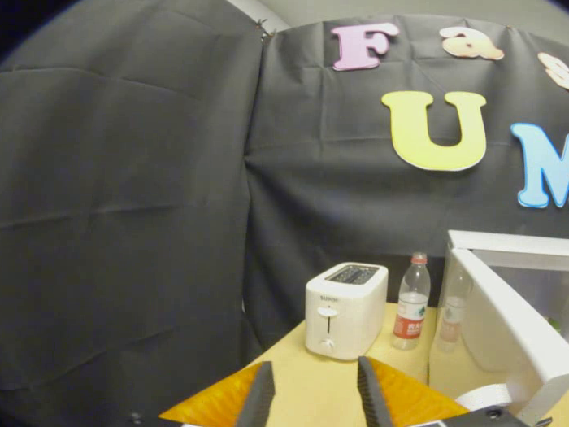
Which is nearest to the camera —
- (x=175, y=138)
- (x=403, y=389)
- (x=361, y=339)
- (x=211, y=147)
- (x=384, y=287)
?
(x=403, y=389)

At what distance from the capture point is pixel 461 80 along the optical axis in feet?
2.117

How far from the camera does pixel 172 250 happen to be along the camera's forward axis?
0.659 m

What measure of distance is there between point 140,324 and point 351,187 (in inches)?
29.70

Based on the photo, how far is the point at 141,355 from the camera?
0.522 meters

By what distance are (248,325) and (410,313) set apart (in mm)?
648

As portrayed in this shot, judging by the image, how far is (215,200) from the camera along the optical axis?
0.791m

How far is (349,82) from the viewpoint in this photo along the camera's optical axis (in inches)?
32.65

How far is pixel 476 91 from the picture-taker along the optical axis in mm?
617

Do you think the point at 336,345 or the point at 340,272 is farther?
the point at 340,272

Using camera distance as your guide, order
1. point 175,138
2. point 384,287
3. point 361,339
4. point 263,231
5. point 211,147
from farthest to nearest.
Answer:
point 263,231, point 211,147, point 175,138, point 384,287, point 361,339

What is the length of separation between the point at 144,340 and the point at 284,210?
635 mm

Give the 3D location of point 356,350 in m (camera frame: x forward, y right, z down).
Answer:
(0.420, 0.134, 0.298)

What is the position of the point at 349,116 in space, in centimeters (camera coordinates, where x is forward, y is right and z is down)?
(80.8, 20.6, -37.8)

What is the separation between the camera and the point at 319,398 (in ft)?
1.026

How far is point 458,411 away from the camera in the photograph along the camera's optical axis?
0.170 feet

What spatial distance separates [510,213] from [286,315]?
89.0 centimetres

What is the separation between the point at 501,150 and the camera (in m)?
0.576

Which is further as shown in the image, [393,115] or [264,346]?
[264,346]

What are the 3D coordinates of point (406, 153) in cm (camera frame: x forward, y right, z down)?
(71.0, 35.9, -21.8)

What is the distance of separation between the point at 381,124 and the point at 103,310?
0.984m

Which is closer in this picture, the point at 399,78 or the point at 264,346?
the point at 399,78
